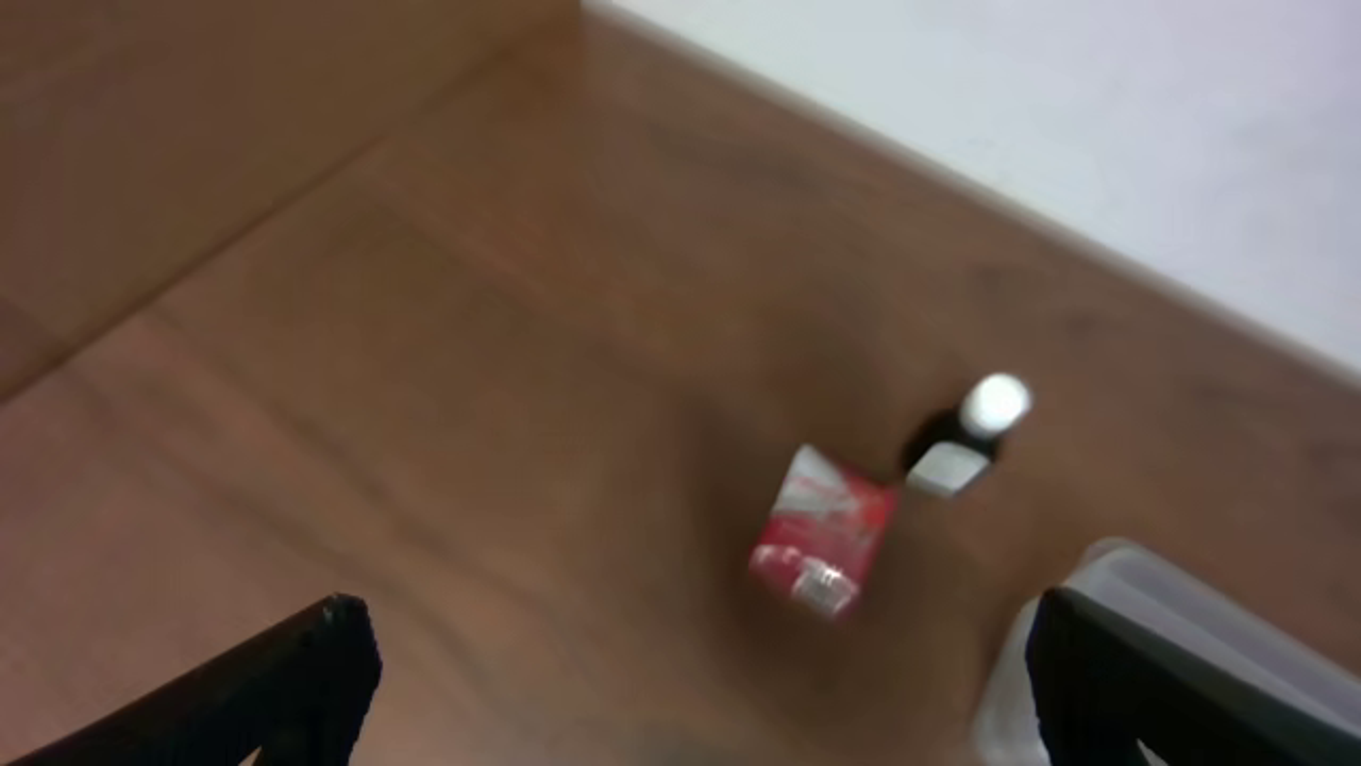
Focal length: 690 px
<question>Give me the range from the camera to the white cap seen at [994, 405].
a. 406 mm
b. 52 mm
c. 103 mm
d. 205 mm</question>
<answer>a</answer>
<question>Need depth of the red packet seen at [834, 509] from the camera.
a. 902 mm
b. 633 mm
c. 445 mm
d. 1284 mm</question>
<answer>c</answer>
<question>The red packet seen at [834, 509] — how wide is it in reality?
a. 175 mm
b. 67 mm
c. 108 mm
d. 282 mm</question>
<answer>b</answer>
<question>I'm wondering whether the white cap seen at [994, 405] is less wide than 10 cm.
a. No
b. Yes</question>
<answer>b</answer>
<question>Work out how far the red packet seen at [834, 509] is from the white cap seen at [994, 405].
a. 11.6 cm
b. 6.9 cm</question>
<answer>a</answer>
